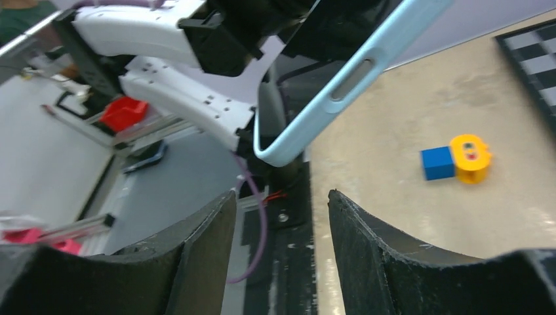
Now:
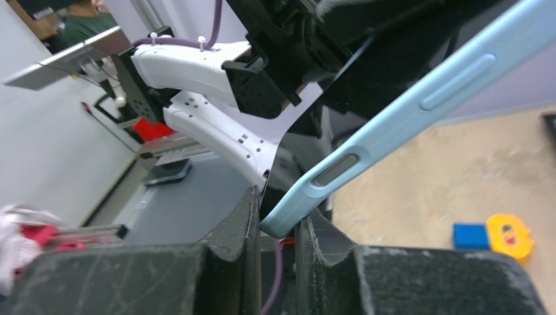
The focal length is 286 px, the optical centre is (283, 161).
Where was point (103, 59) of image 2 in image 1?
[53, 52]
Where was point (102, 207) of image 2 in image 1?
[89, 209]
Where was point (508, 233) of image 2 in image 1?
[469, 150]
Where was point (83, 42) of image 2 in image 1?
[24, 34]
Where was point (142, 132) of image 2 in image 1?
[112, 124]
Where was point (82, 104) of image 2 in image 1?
[42, 107]
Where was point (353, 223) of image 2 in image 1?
[330, 170]
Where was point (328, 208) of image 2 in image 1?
[306, 160]
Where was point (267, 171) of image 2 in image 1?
[238, 129]
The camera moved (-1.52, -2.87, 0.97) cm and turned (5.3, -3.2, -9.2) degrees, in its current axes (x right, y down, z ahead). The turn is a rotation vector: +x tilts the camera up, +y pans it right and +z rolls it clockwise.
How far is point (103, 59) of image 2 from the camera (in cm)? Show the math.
In image 1: (53, 52)
Lens distortion: small
Without the rotation = (53, 52) rotated by (-5.3, 3.2, 9.2) degrees = (102, 54)
Disparity in y = 54 − 59 = -5 px, too small to triangulate
Depth by eye ≈ 97.7 cm
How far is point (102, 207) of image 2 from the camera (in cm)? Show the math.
In image 1: (89, 209)
Lens distortion: small
Without the rotation = (89, 209) rotated by (-5.3, 3.2, 9.2) degrees = (102, 204)
Disparity in y = 204 − 207 = -3 px, too small to triangulate
Depth by eye ≈ 255.1 cm
